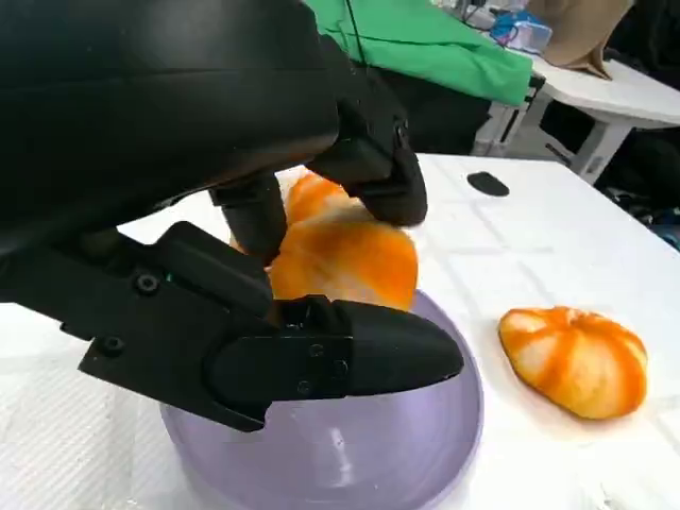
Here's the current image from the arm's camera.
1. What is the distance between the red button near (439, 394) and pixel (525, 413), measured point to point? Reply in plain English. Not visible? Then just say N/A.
N/A
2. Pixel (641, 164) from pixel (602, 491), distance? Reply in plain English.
I get 144.3 cm.
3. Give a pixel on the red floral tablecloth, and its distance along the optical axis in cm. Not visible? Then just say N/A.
N/A
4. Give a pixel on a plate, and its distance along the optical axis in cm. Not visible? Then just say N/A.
(351, 458), 23.7 cm
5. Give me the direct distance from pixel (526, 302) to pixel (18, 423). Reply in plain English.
About 38.2 cm, straight-line.
